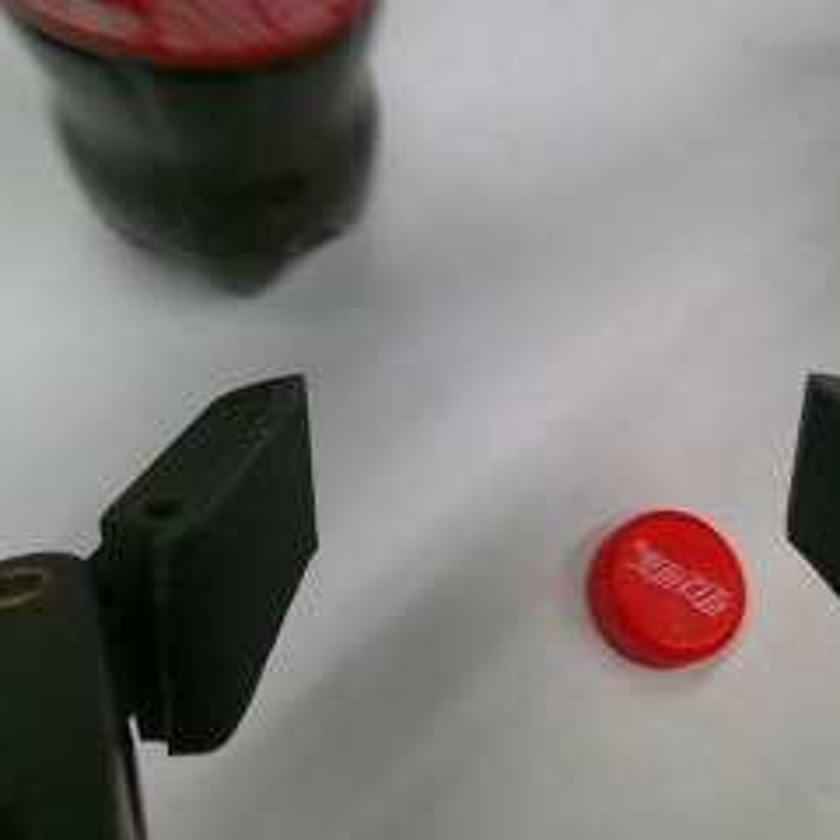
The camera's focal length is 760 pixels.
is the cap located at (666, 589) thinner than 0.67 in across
Nope
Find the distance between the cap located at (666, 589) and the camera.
That's 14.9 cm.
